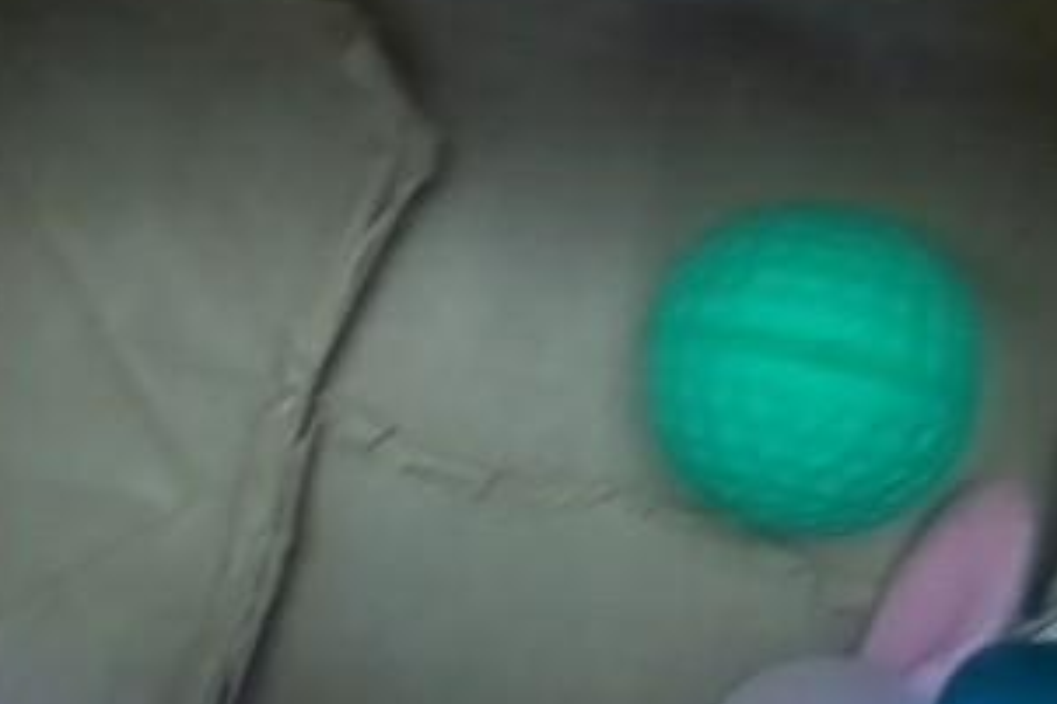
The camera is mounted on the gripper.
**Tell me the width of the green ball in the real world.**
Approx. 3.4 cm

